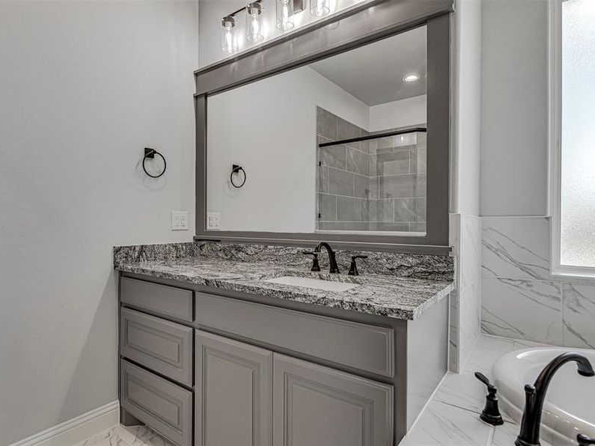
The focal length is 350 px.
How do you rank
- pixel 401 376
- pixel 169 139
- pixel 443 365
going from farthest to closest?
pixel 169 139
pixel 443 365
pixel 401 376

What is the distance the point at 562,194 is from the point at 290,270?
1370 millimetres

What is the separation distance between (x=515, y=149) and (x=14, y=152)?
233 centimetres

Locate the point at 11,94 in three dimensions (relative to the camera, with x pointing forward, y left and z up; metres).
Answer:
(1.50, 1.24, 0.56)

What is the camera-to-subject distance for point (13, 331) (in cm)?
151

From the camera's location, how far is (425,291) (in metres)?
1.20

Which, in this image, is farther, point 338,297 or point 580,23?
point 580,23

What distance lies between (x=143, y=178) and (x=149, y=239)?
0.36m

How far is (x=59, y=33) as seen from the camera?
1.66 meters

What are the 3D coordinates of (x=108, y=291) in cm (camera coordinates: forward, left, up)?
(187, 102, -37)

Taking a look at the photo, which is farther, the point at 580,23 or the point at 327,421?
the point at 580,23

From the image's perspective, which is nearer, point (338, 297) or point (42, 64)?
point (338, 297)

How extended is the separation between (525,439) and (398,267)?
2.40ft

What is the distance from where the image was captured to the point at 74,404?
1.72 m

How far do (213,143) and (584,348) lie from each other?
7.40 feet

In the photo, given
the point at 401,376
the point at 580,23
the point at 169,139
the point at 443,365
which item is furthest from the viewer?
the point at 169,139

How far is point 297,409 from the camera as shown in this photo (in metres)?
1.17

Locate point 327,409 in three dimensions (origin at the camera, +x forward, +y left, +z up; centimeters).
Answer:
(109, -9, -59)

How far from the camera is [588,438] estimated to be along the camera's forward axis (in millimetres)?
873

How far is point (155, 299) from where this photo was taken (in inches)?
67.1

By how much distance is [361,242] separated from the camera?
1.68 metres

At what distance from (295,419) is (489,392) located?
24.8 inches

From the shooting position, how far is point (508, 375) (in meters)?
1.23
